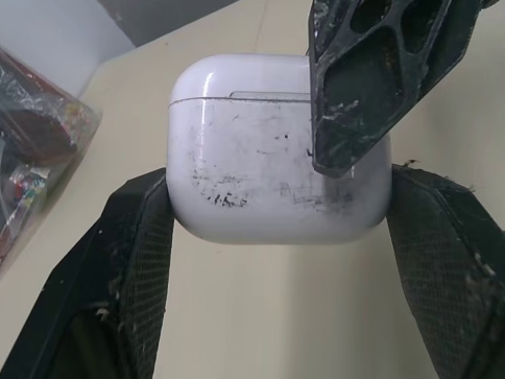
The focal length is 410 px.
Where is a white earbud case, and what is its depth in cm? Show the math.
Pixel: (278, 146)
Edge pixels: (277, 243), (281, 55)
Size in the image = √((281 − 277)² + (243 − 55)²) = 188 px
Physical size ≈ 4.2 cm
Depth = focal length × physical size ÷ size in the image = 410 × 4.2 ÷ 188 = 9.2 cm
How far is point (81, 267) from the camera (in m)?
0.064
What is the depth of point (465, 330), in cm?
6.3
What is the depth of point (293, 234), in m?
0.088
